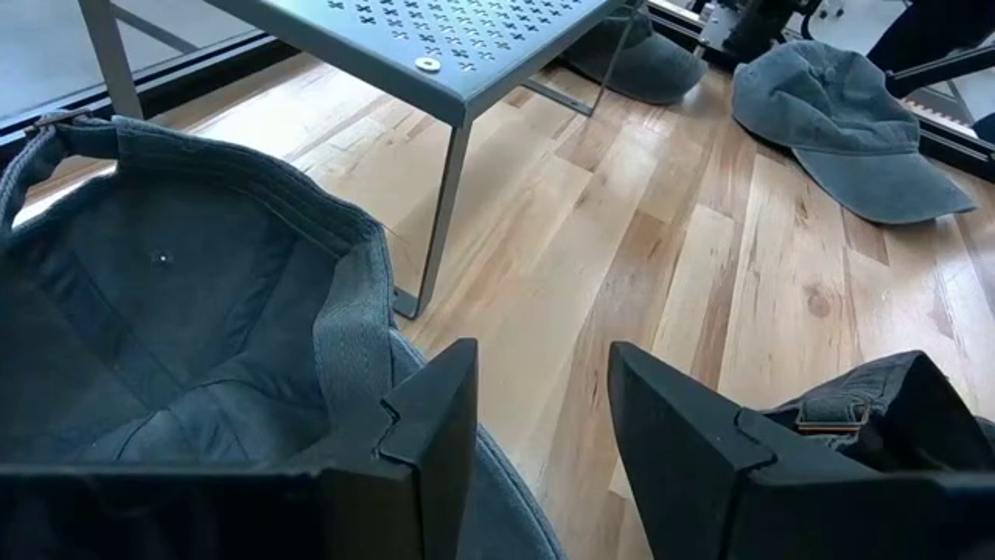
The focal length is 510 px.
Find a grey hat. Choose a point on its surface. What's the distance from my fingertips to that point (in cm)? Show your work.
Where the fingertips would meet: pixel (547, 371), depth ~ 11.0 cm
Grey hat: pixel (813, 101), depth ~ 54.2 cm
Ahead = object depth - fingertip depth = 54.2 - 11.0 = 43.2 cm
Right of the fingertips ~ 33.0 cm
Down from the fingertips ~ -21.7 cm
Total distance = sqrt(ahead**2 + right**2 + down**2) = sqrt(43.2**2 + 33.0**2 + (-21.7)**2) = 58.5 cm
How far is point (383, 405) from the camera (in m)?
0.074
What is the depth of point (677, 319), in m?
0.343
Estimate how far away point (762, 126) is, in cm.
54.9
